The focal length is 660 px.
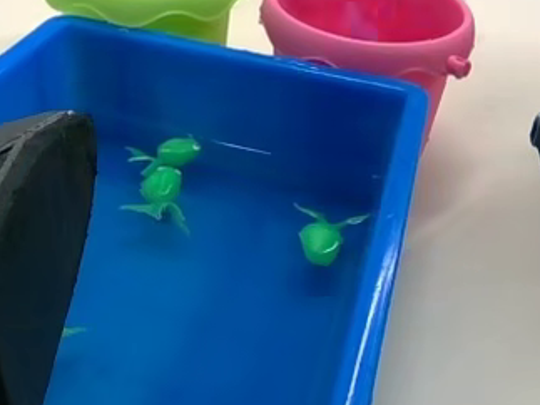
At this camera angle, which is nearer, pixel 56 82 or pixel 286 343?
pixel 286 343

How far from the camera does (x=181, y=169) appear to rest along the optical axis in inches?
12.98

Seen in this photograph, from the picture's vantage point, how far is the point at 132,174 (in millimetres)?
326

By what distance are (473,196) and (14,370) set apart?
0.322 meters

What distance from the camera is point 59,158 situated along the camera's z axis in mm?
80

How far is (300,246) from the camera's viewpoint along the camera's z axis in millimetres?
296

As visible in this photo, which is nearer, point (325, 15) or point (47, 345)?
point (47, 345)

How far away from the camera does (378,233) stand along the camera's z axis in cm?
22.0

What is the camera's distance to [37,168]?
0.237 ft

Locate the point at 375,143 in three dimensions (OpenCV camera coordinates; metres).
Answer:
(0.048, -0.027, 0.299)

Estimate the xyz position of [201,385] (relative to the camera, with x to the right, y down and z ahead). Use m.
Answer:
(-0.025, 0.065, 0.234)

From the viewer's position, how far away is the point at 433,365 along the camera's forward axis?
264 mm

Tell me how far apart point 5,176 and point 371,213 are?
0.258 metres

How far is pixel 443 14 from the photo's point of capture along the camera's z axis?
0.346 m

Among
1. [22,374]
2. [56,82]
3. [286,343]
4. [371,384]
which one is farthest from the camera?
[56,82]

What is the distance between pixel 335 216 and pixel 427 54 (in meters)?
0.088

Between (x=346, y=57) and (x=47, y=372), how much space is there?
0.246 meters

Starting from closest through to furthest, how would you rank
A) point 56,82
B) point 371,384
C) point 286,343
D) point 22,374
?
point 22,374, point 371,384, point 286,343, point 56,82

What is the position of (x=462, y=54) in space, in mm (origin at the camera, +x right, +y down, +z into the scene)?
(94, -73, 316)

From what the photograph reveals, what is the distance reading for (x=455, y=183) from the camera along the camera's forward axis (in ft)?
1.197

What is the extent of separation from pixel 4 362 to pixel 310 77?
0.245m

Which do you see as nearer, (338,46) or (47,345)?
(47,345)

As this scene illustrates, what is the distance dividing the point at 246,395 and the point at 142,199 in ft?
0.386
